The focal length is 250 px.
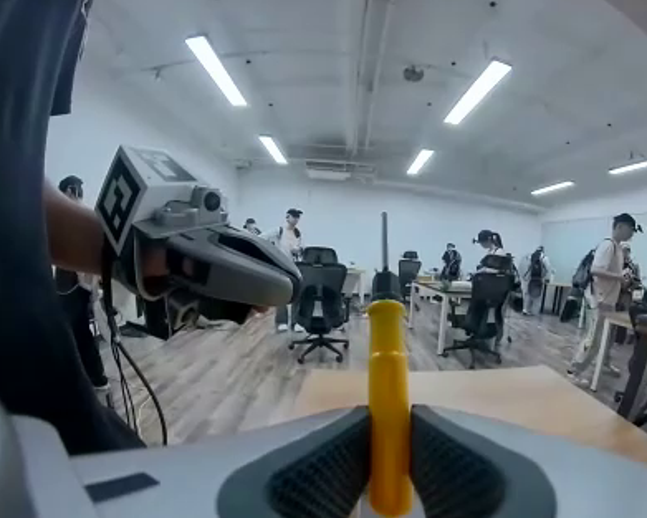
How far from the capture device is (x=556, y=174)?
4.269 metres

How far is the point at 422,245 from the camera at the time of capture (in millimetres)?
5443

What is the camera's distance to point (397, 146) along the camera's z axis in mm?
5043

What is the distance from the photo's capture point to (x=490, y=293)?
202.9 cm

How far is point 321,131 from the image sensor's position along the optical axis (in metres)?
4.679

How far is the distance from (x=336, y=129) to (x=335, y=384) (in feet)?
15.848

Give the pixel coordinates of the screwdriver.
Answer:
[386,351]

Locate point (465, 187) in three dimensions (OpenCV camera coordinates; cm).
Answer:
(326.9, -177.3, 519.2)

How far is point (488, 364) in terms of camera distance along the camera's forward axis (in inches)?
84.91

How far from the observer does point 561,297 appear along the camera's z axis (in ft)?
12.914

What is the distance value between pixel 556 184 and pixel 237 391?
6.271m

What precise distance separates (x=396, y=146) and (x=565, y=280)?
4965 mm

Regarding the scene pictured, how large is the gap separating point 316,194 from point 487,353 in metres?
4.843

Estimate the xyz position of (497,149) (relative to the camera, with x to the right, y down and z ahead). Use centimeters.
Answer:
(347.9, -241.6, 422.3)

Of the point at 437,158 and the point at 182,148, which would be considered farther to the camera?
the point at 437,158

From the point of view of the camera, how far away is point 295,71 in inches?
122.03

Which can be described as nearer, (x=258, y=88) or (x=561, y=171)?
(x=258, y=88)
